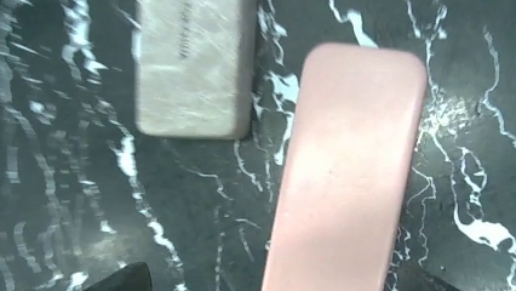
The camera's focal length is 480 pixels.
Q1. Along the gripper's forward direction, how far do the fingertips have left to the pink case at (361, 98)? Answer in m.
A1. 0.129m

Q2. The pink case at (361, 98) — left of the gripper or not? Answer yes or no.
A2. no

